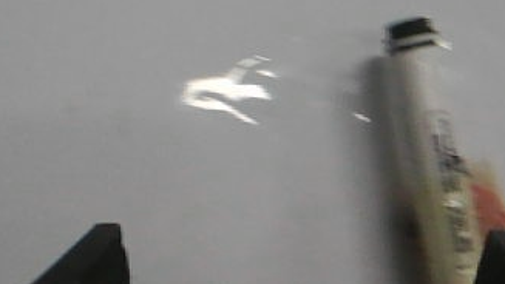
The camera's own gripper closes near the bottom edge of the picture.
Straight-line range from the fingertips to the slim white cylindrical marker pen at <434, 169>: 109 millimetres.
